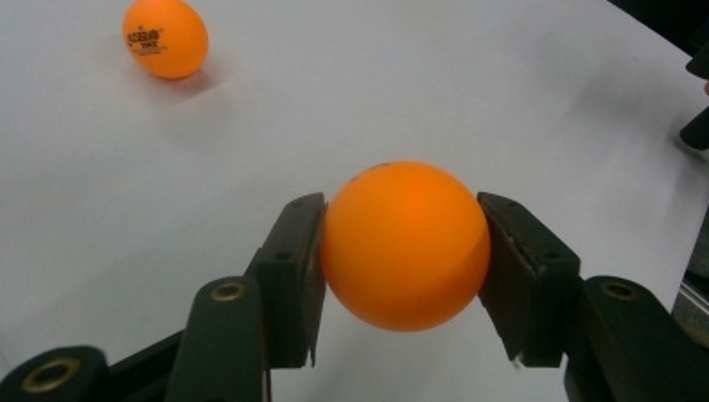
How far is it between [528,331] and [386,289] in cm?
2.5

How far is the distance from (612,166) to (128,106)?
31.6cm

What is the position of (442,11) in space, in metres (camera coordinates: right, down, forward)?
(0.075, -0.161, 0.329)

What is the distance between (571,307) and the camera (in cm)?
6.4

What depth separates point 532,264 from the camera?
6.3cm

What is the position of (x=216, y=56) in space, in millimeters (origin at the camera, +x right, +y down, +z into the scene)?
(-83, -87, 234)

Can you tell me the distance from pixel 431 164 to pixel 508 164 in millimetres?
57

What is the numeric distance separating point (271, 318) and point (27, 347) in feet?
0.395

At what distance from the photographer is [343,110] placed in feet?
0.782

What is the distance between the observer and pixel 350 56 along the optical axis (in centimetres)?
26.7

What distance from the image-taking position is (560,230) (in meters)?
0.233

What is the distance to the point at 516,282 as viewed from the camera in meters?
0.068

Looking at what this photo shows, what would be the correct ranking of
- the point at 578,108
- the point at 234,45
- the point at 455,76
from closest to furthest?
the point at 234,45 < the point at 455,76 < the point at 578,108

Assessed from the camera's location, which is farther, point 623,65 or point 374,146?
point 623,65

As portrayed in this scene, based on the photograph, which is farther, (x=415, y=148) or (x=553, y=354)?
(x=415, y=148)

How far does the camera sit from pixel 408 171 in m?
0.078

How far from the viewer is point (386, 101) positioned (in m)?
0.253

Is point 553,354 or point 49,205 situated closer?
point 553,354

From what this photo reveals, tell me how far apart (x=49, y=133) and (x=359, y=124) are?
0.155m

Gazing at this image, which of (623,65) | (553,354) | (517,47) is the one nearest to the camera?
(553,354)

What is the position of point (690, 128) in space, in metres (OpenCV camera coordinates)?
(0.266, -0.058, 0.300)

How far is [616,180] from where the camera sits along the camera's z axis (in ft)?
0.891

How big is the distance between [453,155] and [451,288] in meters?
0.182
